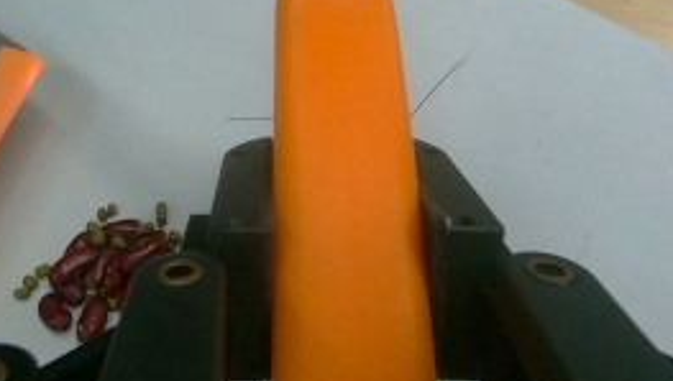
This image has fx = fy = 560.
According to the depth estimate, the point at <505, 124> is 24.4 centimeters from the camera.
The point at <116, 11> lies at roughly 26.1 centimeters from the camera.
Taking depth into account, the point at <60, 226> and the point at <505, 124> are 18.4 centimeters apart.
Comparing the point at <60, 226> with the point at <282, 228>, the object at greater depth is the point at <60, 226>.
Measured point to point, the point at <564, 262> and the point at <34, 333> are 16.4 centimeters apart.
